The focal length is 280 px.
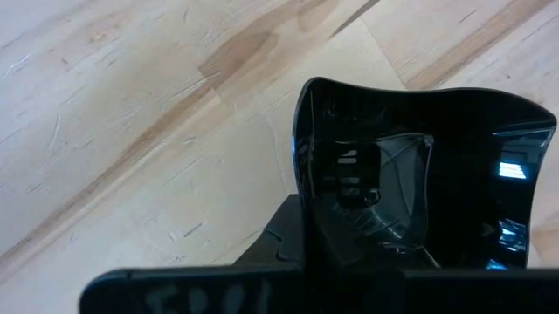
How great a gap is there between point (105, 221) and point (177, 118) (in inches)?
2.14

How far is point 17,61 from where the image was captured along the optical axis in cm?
10.3

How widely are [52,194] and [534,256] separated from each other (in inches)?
8.81

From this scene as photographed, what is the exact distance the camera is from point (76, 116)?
108mm

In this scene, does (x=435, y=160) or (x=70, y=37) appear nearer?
(x=70, y=37)

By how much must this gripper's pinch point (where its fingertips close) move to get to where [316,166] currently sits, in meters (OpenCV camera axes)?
(0.004, -0.016, 0.008)

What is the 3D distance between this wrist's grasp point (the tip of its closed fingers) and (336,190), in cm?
1.8

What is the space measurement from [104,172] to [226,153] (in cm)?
5.0

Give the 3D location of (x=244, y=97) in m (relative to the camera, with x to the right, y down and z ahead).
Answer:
(-0.015, -0.025, 0.112)

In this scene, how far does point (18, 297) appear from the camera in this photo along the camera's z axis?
122 millimetres

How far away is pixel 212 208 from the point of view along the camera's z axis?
0.396ft

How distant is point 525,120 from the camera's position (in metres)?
0.12

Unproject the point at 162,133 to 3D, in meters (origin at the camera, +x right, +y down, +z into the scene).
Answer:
(-0.048, -0.010, 0.113)

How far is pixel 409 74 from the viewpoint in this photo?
11.6cm

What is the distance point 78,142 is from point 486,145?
0.17 m

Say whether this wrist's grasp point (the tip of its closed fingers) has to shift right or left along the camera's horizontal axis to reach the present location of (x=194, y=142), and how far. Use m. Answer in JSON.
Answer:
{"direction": "left", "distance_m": 0.046}

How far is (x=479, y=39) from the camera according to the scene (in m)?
0.12

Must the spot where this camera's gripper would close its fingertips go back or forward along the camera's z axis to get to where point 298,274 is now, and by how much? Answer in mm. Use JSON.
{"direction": "back", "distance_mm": 74}

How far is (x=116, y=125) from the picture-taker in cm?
11.0

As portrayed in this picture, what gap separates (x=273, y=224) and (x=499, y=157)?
0.357 feet

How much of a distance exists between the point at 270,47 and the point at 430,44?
2.57 inches

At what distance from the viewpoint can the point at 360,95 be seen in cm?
11.3

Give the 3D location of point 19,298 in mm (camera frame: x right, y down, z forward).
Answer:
(-114, 60, 122)
